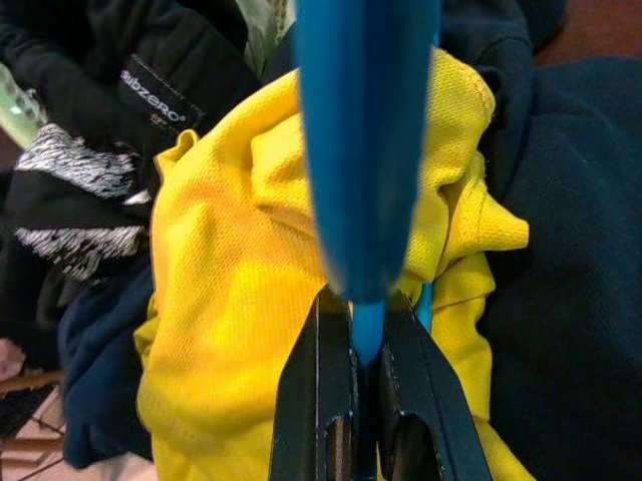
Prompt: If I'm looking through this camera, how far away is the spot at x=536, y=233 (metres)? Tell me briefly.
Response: Somewhere near 0.137 metres.

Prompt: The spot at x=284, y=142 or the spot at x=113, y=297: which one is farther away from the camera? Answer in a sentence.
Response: It's the spot at x=113, y=297.

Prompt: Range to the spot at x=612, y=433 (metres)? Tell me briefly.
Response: 0.118 metres.

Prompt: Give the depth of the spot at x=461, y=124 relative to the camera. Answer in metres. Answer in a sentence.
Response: I'd say 0.126 metres.

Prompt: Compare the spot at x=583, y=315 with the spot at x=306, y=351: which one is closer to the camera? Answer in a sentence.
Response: It looks like the spot at x=306, y=351 is nearer.

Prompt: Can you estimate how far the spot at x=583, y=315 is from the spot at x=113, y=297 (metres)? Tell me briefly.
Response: Best guess: 0.256 metres.

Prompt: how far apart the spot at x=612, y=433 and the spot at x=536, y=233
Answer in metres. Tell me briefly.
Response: Somewhere around 0.062 metres.

